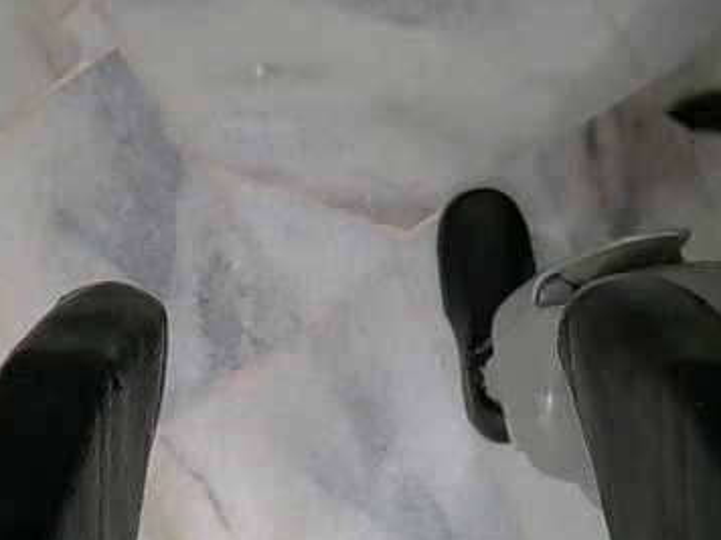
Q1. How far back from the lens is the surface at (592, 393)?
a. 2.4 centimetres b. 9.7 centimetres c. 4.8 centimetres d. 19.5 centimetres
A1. b

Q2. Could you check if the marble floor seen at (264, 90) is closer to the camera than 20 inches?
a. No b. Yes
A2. a

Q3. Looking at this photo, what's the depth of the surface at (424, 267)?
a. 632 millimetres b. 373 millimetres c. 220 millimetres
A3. a

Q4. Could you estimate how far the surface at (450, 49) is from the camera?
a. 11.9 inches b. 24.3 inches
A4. b

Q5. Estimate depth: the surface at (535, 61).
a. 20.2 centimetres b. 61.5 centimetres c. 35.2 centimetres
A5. b

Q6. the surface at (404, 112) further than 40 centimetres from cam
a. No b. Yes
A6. b

